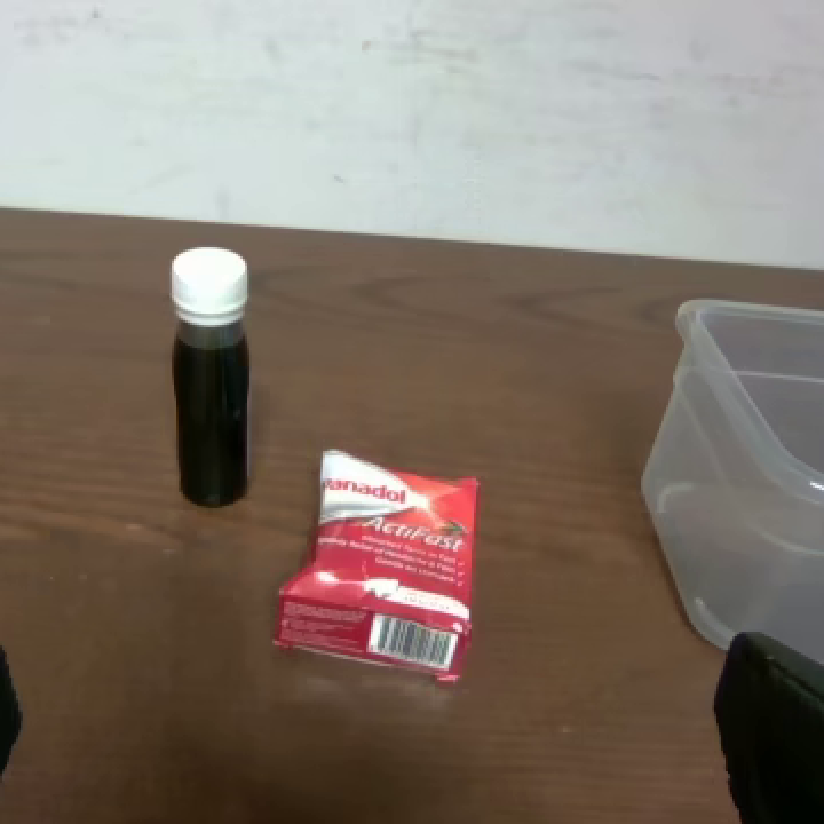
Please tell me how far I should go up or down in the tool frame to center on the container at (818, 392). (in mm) 66 millimetres down
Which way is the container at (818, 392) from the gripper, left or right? right
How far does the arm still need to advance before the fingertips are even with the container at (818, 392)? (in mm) 235 millimetres
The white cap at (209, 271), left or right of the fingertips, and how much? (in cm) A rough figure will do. 5 centimetres to the left
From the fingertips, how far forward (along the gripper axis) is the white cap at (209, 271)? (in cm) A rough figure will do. 21 centimetres
